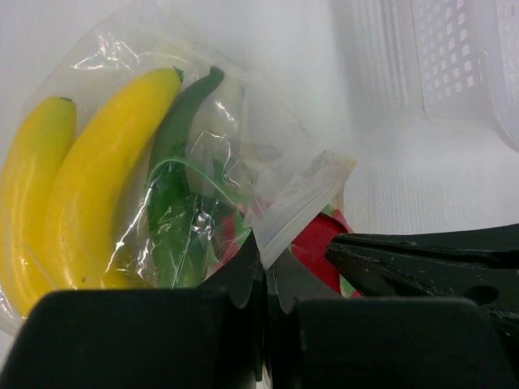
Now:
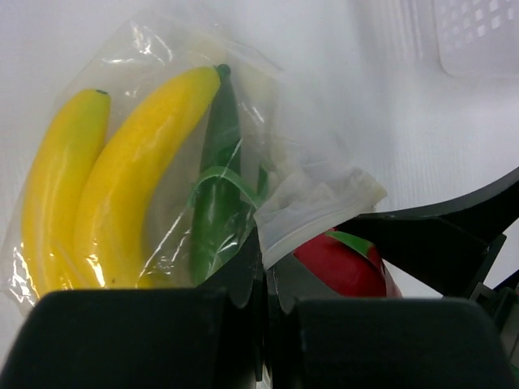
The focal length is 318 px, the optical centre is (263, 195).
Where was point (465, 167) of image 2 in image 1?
[448, 211]
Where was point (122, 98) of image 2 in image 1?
hidden
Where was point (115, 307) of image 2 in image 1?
on the gripper
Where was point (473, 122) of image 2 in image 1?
[457, 168]
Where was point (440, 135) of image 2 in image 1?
[424, 180]
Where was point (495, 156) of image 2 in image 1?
[478, 201]
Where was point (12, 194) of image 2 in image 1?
hidden
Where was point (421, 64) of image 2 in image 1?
[406, 112]
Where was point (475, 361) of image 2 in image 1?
on the gripper
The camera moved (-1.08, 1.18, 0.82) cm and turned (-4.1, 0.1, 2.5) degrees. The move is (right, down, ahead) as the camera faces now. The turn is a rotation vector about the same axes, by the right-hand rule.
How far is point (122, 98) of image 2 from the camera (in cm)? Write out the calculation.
Same point in image 1: hidden, so can't triangulate
Estimated depth: about 22.2 cm
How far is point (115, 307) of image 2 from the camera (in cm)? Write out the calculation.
Same point in image 1: it moves with the camera, so can't triangulate
Estimated depth: about 3.3 cm
